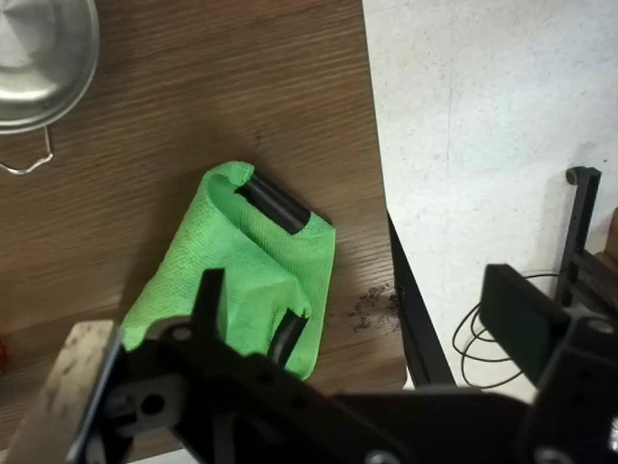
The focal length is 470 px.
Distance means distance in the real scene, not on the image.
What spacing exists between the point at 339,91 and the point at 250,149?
0.059 meters

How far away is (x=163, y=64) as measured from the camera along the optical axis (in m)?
0.239

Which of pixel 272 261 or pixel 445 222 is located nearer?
pixel 272 261

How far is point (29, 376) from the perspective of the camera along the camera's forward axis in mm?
325

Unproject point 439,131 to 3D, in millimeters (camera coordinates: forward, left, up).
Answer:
(1054, -283, 219)

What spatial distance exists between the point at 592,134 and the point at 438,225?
1.287 feet

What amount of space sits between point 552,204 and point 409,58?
0.542 metres

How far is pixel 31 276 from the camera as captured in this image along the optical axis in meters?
0.285

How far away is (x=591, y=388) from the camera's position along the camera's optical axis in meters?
0.088

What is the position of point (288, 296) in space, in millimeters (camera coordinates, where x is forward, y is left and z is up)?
(321, 15, -44)

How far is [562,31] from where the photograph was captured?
0.990 metres

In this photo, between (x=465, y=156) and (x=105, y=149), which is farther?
(x=465, y=156)

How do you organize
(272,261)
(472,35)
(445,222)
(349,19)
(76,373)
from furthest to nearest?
(445,222) > (472,35) > (272,261) > (349,19) > (76,373)

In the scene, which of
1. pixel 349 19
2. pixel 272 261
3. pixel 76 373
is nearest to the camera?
pixel 76 373

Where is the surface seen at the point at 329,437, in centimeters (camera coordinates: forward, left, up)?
(7.5, -0.3, -3.3)

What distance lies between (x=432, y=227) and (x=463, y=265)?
160 millimetres

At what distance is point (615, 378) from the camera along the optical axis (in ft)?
0.298

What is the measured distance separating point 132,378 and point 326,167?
202 millimetres

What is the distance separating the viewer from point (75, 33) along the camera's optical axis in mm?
223

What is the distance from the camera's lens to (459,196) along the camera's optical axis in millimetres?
1149

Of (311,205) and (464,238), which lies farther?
(464,238)

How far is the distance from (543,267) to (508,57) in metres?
0.592

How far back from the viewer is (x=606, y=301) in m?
1.163
